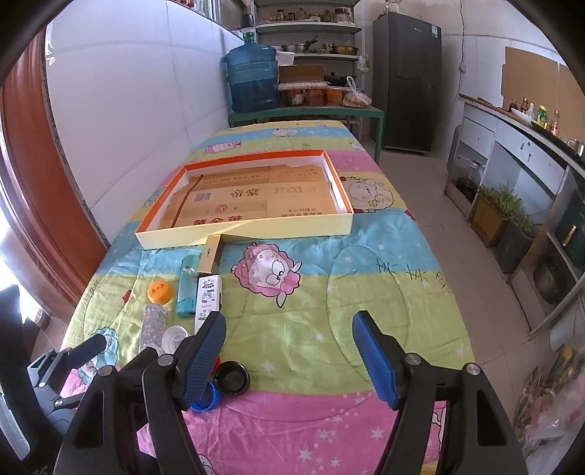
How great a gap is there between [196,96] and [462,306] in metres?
1.330

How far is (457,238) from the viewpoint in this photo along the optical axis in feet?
3.298

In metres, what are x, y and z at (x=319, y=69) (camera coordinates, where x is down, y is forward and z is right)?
(-1.019, 0.905, 0.159)

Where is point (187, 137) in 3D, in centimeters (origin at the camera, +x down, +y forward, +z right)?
(-36.8, 57.9, -32.1)

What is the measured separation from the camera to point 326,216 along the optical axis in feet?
0.852

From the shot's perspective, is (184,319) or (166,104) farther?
(166,104)

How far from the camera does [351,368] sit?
167mm

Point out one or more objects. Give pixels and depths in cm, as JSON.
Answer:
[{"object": "tray", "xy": [252, 223], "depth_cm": 26.2}, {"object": "caps", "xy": [231, 377], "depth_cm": 16.2}]

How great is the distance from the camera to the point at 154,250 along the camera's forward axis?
0.933 feet

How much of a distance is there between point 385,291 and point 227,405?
18.7cm

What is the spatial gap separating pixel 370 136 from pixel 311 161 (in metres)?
2.211

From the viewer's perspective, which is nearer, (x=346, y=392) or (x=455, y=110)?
(x=346, y=392)

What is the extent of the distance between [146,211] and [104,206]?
8.9 centimetres

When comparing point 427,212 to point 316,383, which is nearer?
point 316,383

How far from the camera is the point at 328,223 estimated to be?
0.268 metres

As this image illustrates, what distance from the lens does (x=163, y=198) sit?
34.3 cm

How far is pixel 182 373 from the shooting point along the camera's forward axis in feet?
0.218

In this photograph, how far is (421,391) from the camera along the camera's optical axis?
2.13 inches
